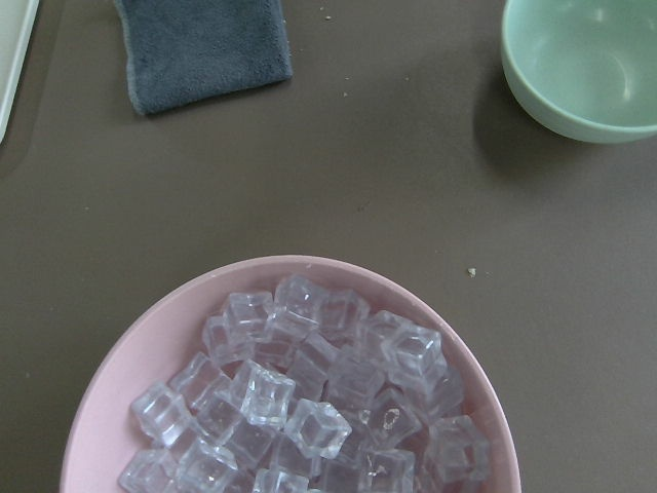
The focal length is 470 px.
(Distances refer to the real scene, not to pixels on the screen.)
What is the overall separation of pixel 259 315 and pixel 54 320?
18.3 cm

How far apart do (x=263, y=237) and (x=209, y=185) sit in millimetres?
58

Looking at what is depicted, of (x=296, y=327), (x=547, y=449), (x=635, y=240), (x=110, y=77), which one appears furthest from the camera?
(x=110, y=77)

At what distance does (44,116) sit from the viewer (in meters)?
0.38

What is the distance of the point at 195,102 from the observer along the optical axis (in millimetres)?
365

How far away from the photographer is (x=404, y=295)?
0.22m

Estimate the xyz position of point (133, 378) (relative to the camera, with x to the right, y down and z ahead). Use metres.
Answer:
(-0.101, 0.069, 0.246)

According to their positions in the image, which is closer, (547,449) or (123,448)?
(123,448)

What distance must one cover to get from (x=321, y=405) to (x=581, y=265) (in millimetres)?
190

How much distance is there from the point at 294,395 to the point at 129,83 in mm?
265

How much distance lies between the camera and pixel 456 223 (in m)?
0.32

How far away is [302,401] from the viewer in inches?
9.63

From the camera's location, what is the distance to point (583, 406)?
0.938 ft

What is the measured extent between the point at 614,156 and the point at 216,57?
0.962 feet

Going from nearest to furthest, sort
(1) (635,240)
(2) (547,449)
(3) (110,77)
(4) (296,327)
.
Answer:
(4) (296,327) → (2) (547,449) → (1) (635,240) → (3) (110,77)

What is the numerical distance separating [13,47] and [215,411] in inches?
13.97

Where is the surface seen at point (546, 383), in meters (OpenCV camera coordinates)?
(0.133, 0.085, 0.291)

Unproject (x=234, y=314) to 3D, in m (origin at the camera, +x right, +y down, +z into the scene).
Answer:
(-0.051, 0.037, 0.252)

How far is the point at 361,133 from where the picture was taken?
0.34m

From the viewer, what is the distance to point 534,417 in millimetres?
287

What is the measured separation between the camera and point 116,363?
0.23m

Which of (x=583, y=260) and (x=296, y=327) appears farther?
(x=583, y=260)
